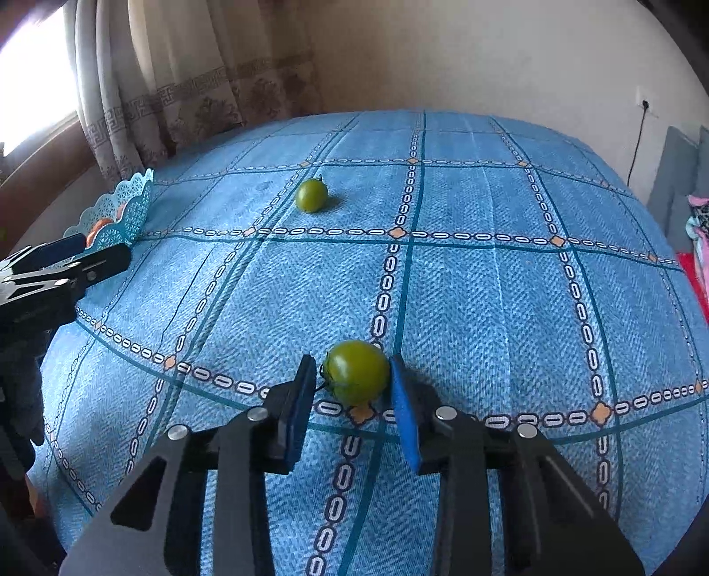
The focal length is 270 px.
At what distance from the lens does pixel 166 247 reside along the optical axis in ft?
0.742

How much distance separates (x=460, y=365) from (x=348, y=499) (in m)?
0.082

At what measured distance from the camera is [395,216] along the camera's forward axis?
0.208m

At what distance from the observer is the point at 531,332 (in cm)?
12.4

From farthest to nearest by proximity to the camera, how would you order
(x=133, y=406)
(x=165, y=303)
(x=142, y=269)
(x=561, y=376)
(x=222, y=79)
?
(x=222, y=79)
(x=142, y=269)
(x=165, y=303)
(x=133, y=406)
(x=561, y=376)

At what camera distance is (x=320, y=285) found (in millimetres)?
171

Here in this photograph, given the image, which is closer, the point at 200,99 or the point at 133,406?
the point at 133,406

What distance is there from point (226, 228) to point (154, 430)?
0.185 metres

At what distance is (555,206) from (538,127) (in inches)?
12.52

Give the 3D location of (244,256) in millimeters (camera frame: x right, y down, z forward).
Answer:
(-85, -29, 201)

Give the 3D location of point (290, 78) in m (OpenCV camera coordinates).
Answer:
(-0.246, -0.854, 0.822)

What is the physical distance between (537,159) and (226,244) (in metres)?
0.350

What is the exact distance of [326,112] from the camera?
1004mm

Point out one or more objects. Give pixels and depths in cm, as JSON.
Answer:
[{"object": "blue checked bedspread", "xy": [487, 288], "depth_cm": 15.0}]

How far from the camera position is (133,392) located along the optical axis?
132 mm

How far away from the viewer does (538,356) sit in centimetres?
11.6

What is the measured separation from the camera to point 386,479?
0.312ft

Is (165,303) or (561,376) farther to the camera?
(165,303)
